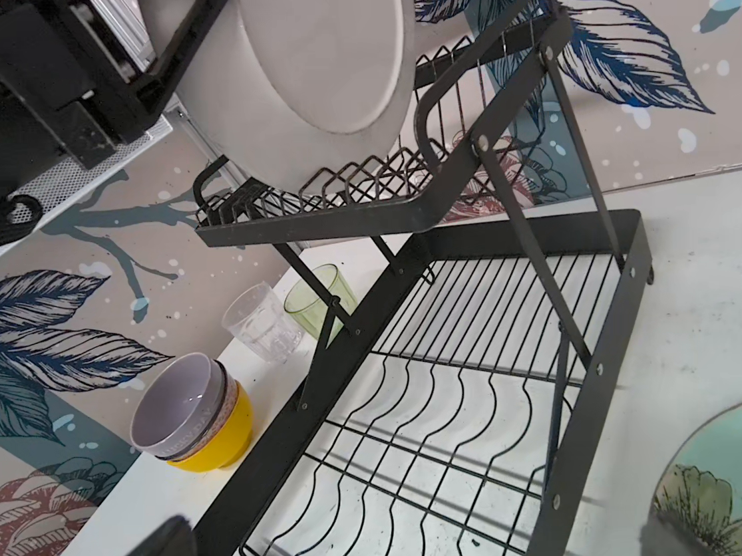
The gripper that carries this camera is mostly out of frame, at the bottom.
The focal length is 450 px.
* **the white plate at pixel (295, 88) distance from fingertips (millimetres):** 219
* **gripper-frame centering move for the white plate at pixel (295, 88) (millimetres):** left by 64, up by 65
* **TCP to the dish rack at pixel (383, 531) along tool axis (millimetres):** 179
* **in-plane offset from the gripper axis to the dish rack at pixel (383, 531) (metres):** left by 0.026, down by 0.249
